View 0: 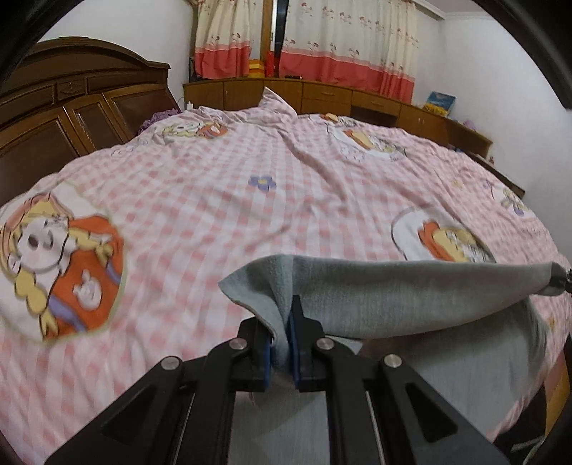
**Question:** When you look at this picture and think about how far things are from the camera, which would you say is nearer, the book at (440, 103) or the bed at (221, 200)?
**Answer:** the bed

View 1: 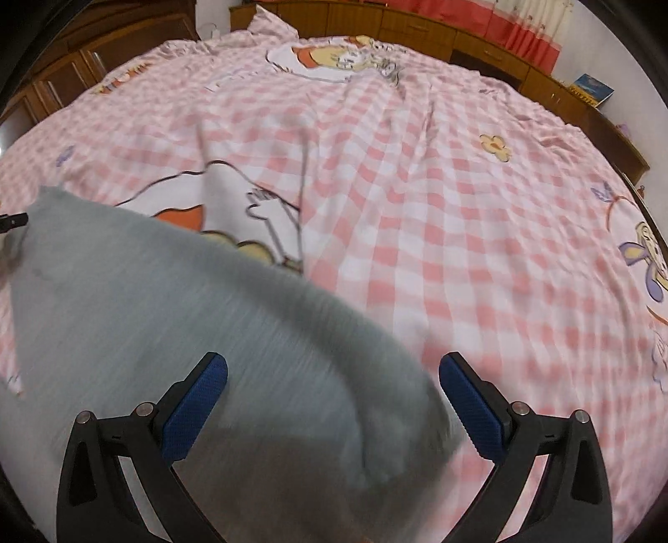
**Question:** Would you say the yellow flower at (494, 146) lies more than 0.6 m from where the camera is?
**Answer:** no

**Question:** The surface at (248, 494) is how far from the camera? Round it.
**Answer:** approximately 0.09 m

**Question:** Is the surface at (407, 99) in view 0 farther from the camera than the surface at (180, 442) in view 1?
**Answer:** yes

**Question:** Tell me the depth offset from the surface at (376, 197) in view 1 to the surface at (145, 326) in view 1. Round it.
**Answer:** approximately -0.06 m

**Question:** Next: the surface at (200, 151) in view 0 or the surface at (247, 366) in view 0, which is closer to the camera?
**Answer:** the surface at (247, 366) in view 0

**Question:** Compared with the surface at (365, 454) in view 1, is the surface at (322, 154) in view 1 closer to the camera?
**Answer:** no

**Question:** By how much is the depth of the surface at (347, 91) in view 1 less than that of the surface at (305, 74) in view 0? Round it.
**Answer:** 1.56 m

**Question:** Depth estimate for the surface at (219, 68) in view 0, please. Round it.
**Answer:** approximately 1.57 m

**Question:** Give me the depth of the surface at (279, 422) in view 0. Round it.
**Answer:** approximately 0.11 m

